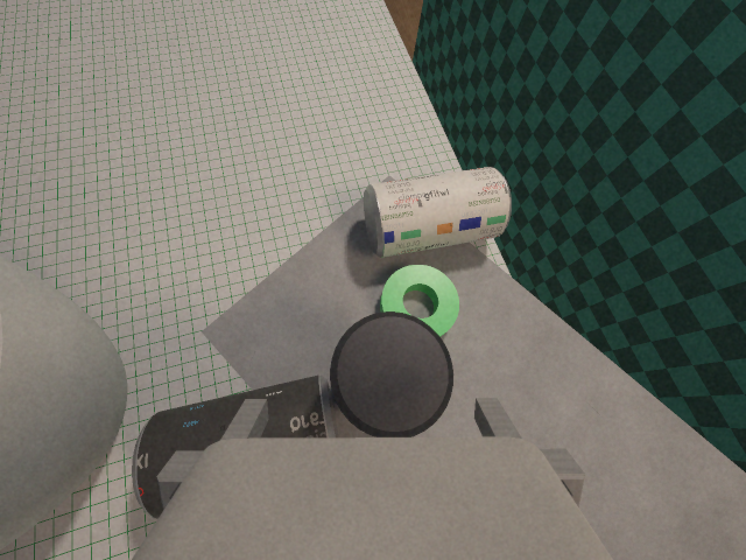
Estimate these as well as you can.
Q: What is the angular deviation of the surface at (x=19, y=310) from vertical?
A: 1 deg
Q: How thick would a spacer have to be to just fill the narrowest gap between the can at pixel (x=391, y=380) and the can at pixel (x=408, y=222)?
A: 8cm
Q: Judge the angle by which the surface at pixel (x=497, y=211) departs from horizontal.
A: 44 deg
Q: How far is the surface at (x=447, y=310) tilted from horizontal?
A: 0 deg
